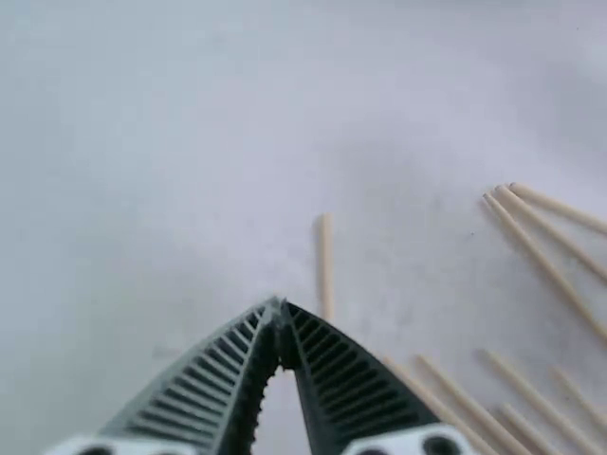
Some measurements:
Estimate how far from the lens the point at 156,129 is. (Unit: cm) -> Measured from the camera, the point at 156,129 is 23.7 centimeters away.
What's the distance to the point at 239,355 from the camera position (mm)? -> The point at 239,355 sits 100 millimeters from the camera.
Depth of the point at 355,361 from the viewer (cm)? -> The depth of the point at 355,361 is 9.6 centimeters.
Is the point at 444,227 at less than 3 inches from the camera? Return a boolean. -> False
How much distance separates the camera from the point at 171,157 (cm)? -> In camera coordinates, the point at 171,157 has a depth of 22.9 centimeters.
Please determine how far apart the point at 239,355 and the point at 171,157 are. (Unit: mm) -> The distance separating the point at 239,355 and the point at 171,157 is roughly 154 millimeters.
